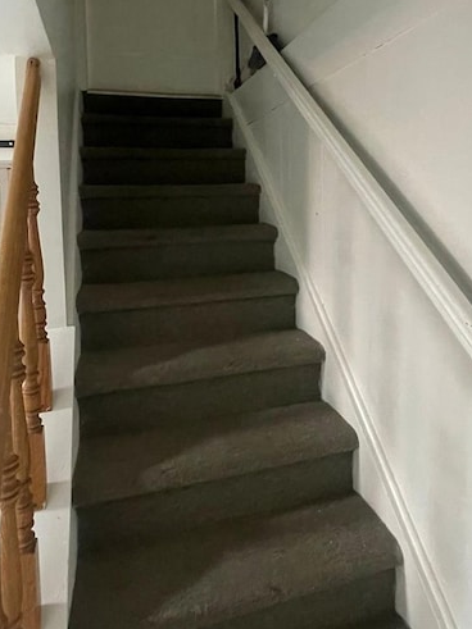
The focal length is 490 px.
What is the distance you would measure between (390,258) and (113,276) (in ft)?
3.61

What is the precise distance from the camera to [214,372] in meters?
1.66

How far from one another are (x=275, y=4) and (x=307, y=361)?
1699 mm

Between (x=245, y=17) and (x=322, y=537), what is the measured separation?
2293mm

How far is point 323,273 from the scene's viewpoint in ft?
5.83

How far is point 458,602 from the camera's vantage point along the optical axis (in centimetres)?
126

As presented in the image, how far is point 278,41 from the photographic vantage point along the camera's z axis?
6.90ft

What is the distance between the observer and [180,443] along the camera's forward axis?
1.55 metres

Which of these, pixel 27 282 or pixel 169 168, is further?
pixel 169 168

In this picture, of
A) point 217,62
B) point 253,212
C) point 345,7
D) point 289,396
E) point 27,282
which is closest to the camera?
point 27,282

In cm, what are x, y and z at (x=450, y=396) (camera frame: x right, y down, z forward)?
(51, 18, 120)

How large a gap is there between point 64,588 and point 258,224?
1492 mm

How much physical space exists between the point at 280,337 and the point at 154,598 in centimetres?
87

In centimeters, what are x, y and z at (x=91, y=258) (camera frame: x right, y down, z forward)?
(-57, -23, 191)

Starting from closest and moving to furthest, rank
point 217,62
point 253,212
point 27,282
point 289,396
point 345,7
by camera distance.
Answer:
point 27,282
point 345,7
point 289,396
point 253,212
point 217,62

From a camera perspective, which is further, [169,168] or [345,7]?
[169,168]

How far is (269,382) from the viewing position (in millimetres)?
1743

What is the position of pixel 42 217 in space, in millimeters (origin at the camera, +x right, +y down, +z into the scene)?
(-665, -345, 1654)

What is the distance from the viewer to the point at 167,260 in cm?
200

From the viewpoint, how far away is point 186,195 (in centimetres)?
218

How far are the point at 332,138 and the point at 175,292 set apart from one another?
0.81 meters

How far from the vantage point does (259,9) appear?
8.00 ft

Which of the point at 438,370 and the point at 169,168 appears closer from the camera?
the point at 438,370
